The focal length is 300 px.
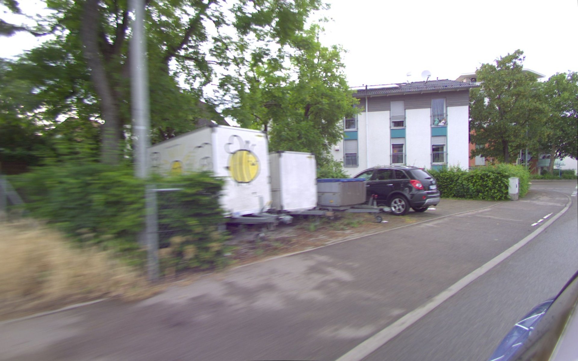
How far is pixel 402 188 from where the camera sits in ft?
33.9

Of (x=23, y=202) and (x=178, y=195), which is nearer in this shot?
(x=178, y=195)

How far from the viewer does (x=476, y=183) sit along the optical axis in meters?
17.4

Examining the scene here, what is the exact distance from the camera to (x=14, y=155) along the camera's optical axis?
10.8 m

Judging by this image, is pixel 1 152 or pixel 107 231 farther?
pixel 1 152

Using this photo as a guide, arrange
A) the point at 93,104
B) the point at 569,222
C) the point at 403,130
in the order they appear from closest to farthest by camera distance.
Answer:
1. the point at 93,104
2. the point at 569,222
3. the point at 403,130

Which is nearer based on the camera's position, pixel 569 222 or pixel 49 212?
pixel 49 212

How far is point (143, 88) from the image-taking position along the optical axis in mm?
4064

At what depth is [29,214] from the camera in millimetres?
4477

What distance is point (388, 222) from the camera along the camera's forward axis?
28.8ft

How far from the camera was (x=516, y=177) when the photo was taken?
16.1 m

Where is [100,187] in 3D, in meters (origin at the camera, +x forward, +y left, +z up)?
(4.26, 2.63, -0.15)

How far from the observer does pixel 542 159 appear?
53.4 meters

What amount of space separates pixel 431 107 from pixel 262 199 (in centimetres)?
2065

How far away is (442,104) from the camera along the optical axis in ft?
75.9

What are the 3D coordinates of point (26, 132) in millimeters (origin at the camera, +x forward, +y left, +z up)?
(12507, 10844, 1790)

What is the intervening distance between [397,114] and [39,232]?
2374cm

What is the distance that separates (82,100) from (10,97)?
1.92m

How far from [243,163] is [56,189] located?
137 inches

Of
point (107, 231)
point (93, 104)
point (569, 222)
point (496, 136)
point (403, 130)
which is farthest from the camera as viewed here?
point (496, 136)

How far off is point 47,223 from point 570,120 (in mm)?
60520

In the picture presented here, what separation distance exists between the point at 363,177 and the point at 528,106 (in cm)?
2677

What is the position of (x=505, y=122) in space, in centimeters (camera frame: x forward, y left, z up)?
(2474, -1825, 436)
